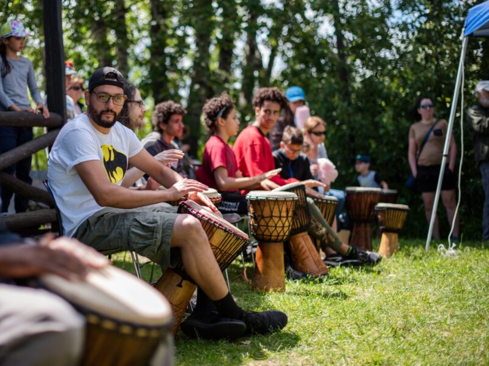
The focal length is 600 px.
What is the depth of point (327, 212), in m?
6.352
